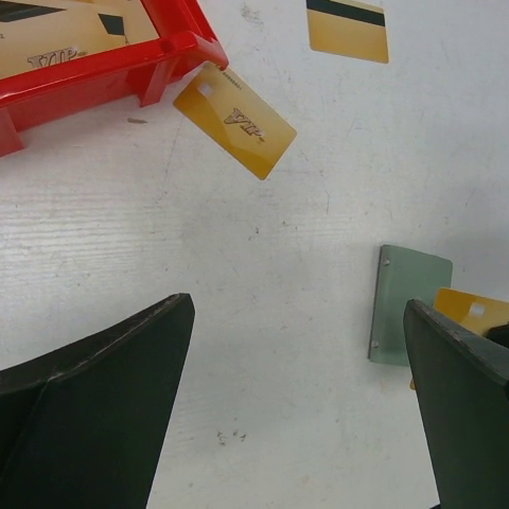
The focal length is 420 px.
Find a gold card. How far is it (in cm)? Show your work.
Position in the image: (220, 103)
Edge pixels: (193, 80), (281, 155)
Span in pixels = √((281 - 193)² + (155 - 80)²) = 116 px
Real span ≈ 8.4 cm
Distance = focal length · real span / span in pixels = 420 · 8.4 / 116 = 30.4 cm
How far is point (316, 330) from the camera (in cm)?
34.1
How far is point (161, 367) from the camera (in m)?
0.12
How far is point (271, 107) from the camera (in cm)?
33.1
